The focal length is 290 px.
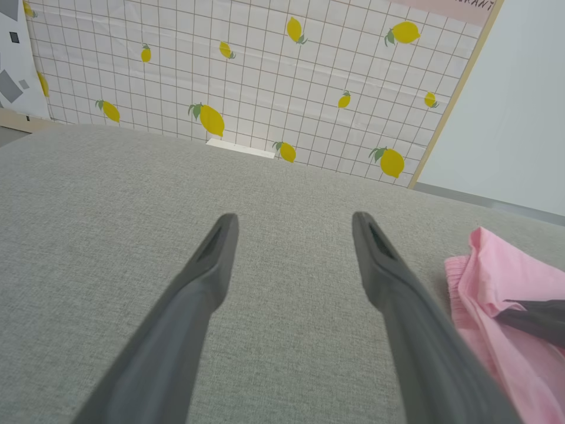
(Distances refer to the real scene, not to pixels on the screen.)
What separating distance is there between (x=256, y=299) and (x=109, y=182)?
8.10 inches

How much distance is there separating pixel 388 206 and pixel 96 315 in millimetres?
317

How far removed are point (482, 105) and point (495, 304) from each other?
0.941 meters

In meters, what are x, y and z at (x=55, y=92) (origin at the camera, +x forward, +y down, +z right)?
(0.896, -0.390, -0.742)

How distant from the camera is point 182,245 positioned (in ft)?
0.790

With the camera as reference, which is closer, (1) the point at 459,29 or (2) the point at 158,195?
(2) the point at 158,195

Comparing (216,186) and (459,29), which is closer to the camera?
(216,186)

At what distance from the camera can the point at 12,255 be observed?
20.5 centimetres

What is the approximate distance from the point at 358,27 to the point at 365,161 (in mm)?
378

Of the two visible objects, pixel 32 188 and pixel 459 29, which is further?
pixel 459 29

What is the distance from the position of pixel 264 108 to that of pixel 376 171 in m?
0.410

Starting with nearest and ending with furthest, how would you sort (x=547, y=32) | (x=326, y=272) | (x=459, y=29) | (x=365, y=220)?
(x=365, y=220)
(x=326, y=272)
(x=459, y=29)
(x=547, y=32)

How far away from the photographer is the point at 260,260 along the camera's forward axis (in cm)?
24.3

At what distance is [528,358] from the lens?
0.625ft

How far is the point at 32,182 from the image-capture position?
27.8 centimetres

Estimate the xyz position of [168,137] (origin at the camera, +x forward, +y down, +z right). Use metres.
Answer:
(0.426, -0.114, -0.173)

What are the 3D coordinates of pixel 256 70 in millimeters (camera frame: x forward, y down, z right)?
(789, -400, -73)

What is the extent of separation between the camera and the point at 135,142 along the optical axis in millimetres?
386

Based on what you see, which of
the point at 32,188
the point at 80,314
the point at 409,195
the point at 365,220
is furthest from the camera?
the point at 409,195

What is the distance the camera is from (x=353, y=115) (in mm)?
829

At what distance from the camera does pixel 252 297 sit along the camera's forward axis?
0.213 meters

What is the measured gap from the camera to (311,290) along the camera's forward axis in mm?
227

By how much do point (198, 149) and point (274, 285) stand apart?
257 millimetres
